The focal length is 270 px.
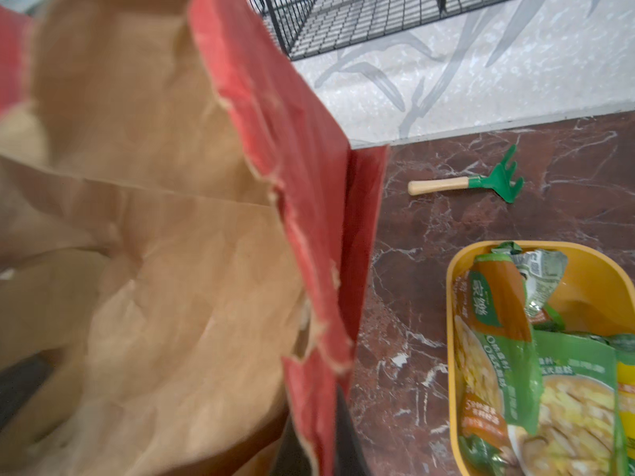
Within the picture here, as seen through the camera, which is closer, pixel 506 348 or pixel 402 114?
pixel 506 348

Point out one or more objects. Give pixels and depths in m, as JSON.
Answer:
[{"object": "condiment packets", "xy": [564, 391], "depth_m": 0.243}, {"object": "yellow tub", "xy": [588, 255], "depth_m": 0.287}, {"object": "small green rake", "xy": [477, 181], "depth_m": 0.421}]

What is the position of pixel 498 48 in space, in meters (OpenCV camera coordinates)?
(0.271, -0.264, 0.402)

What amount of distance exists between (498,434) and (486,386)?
0.206 feet

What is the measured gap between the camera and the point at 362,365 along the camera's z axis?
37.0 cm

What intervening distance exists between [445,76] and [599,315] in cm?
37.6

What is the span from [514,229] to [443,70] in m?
0.26

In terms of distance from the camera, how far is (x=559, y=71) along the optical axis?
0.41 metres

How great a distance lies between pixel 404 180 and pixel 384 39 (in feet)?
0.68

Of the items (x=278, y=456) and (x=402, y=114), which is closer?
(x=278, y=456)

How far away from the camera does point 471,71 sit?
43.2cm

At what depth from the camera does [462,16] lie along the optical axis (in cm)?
37.8

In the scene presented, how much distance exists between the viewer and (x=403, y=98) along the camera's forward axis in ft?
1.59

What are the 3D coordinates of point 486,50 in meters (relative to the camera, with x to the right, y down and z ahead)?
(0.255, -0.264, 0.406)

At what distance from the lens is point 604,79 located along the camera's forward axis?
0.41 metres

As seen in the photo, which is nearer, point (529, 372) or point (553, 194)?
point (529, 372)

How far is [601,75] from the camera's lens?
1.338ft

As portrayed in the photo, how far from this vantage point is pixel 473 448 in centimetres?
26.5
